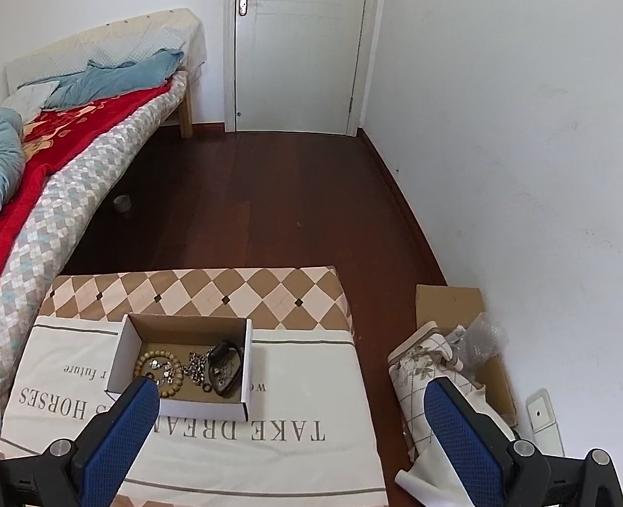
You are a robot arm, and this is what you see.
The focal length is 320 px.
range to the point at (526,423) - 0.60 metres
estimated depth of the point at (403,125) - 1.51 metres
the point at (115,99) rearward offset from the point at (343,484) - 0.95 metres
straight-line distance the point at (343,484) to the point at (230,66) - 2.19 metres
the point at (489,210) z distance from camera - 0.87 metres
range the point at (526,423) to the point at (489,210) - 0.62 metres
